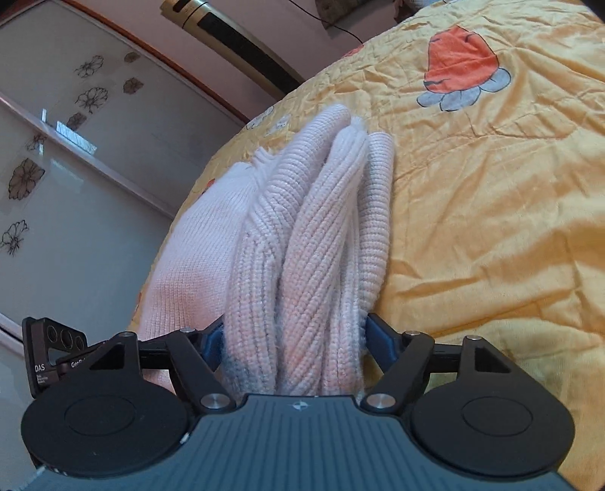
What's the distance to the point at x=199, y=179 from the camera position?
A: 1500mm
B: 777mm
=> B
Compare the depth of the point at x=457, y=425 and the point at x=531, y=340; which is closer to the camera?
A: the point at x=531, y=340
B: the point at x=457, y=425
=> B
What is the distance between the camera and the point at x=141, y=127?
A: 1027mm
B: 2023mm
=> A
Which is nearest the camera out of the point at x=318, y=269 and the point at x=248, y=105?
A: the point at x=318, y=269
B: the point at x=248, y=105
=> A
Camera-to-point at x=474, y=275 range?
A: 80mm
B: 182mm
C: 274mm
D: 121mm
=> D
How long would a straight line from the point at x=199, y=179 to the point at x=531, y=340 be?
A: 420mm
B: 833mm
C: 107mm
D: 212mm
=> B
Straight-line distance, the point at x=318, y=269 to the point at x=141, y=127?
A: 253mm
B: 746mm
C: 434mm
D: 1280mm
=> D
